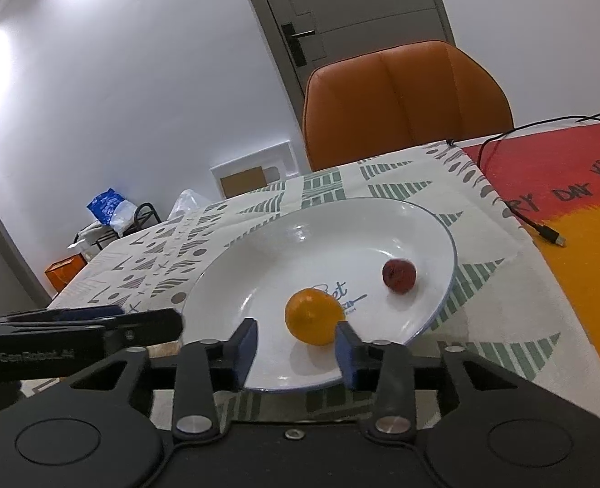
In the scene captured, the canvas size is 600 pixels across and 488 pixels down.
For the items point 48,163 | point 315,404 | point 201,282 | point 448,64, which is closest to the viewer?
point 315,404

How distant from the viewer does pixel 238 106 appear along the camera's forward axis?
1626 mm

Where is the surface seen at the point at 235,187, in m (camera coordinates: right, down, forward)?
(-0.347, -0.307, 1.795)

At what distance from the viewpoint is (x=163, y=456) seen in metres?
0.046

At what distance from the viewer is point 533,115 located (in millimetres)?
1054

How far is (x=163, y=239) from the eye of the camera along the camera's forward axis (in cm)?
52.2

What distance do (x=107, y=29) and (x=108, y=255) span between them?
5.418 feet

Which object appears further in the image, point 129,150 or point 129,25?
point 129,150

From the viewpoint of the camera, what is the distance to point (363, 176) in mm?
448

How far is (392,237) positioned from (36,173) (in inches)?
103.04

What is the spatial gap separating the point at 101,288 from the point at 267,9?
1512 millimetres

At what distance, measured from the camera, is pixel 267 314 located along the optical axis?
0.268 metres

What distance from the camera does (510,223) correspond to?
231mm

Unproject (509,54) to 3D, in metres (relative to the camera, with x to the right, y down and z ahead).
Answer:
(0.807, -0.728, 0.964)

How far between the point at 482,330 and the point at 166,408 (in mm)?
218

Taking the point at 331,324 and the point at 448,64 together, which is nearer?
the point at 331,324

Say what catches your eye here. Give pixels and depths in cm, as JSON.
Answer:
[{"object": "small dark red fruit", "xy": [398, 275], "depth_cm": 22.2}, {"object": "orange", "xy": [314, 316], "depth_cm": 21.1}]

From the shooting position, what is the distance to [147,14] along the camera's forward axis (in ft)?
4.474
